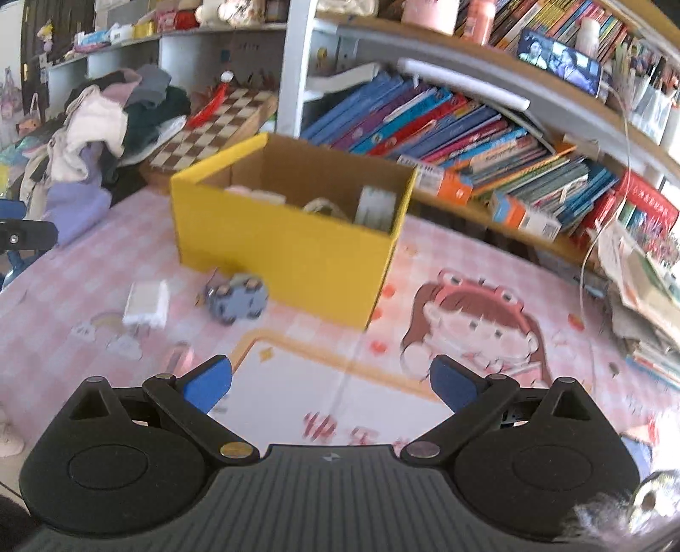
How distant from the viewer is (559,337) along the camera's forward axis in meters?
0.361

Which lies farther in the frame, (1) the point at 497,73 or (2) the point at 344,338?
(1) the point at 497,73

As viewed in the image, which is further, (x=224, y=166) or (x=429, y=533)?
(x=224, y=166)

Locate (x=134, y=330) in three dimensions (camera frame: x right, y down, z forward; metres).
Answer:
(-0.199, 0.050, 0.281)

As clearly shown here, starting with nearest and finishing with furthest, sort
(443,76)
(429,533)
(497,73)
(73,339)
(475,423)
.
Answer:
1. (429,533)
2. (475,423)
3. (73,339)
4. (443,76)
5. (497,73)

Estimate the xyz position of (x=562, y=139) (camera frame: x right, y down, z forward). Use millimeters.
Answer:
(477, -292, 465)

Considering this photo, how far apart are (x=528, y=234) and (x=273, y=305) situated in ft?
1.546

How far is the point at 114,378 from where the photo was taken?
0.237 meters

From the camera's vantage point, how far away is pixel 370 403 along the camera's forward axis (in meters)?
0.267

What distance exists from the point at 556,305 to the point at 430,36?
471 millimetres

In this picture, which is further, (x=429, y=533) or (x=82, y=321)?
(x=82, y=321)

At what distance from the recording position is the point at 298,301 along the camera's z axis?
0.331m

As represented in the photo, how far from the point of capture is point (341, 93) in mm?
550

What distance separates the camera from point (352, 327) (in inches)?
12.94

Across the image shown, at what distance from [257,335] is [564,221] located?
2.003ft

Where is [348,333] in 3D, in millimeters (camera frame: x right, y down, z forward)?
(21, 52, 325)

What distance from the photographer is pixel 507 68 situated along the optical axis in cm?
38.8

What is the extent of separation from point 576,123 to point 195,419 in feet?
2.642

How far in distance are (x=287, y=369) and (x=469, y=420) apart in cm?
23.2

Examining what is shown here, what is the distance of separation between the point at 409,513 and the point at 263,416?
23.0cm

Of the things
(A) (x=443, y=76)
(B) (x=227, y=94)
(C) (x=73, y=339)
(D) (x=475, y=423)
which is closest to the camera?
(D) (x=475, y=423)

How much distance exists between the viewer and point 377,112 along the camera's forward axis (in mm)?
538

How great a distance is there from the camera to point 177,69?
631 mm
